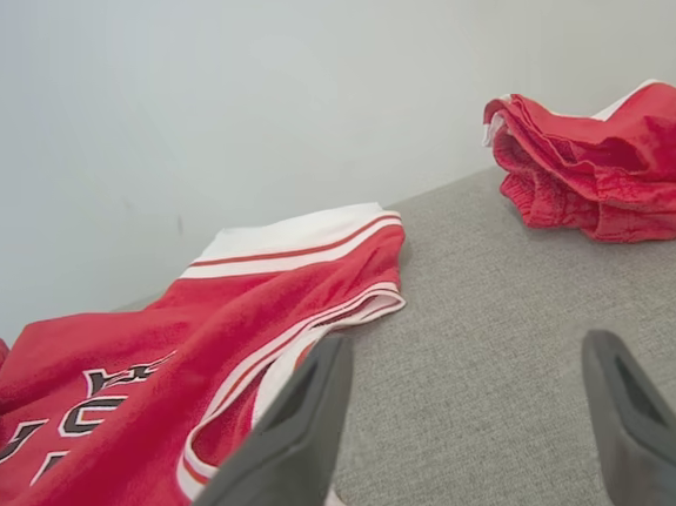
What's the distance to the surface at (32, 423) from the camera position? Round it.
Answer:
33 centimeters
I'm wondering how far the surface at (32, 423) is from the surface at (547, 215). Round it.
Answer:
29 centimeters
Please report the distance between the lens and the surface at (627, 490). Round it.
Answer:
7 centimeters
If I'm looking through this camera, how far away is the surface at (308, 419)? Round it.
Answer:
9 centimeters
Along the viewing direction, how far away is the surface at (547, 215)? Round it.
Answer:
30 centimeters
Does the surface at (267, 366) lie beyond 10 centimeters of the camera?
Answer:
yes
